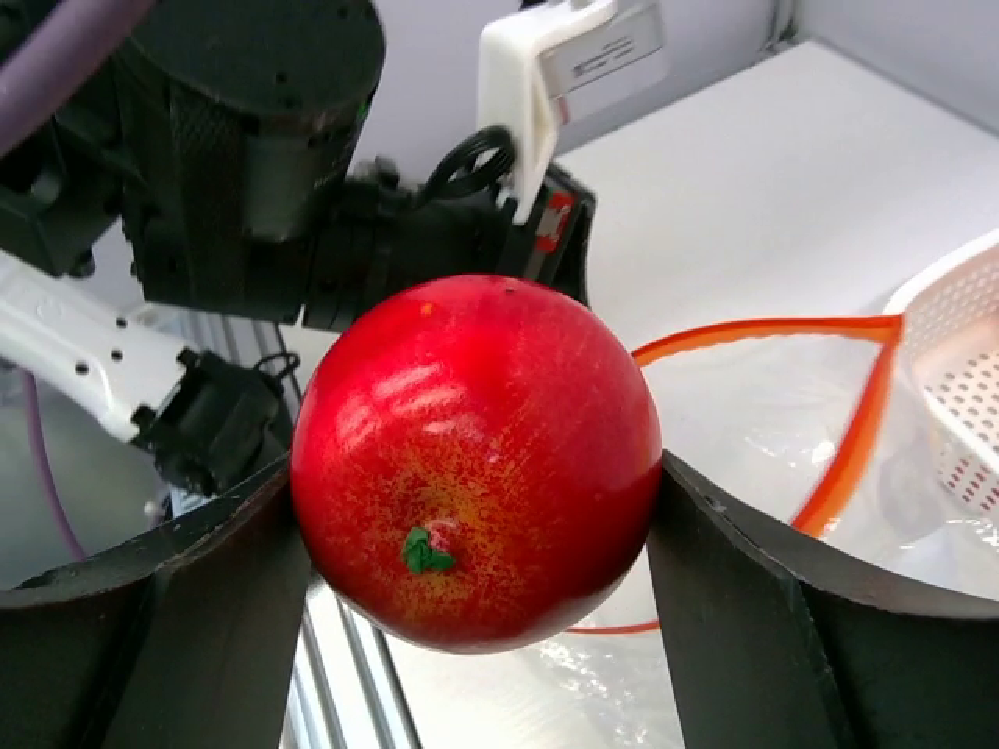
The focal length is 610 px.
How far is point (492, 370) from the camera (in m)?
0.104
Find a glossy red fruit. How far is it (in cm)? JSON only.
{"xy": [476, 453], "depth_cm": 10.1}
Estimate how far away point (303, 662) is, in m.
0.428
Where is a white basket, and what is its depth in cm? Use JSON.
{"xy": [948, 305], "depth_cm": 43.4}
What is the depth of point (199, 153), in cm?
13.4
